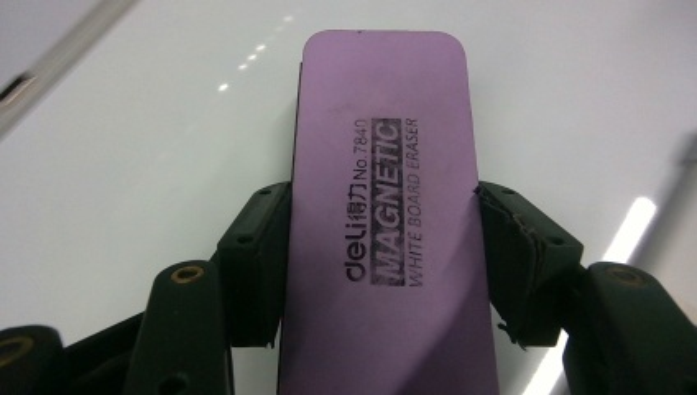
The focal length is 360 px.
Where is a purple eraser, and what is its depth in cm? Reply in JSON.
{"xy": [388, 318], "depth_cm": 7.7}
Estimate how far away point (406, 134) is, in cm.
9.0
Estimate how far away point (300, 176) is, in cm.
8.7
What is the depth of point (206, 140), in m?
0.15
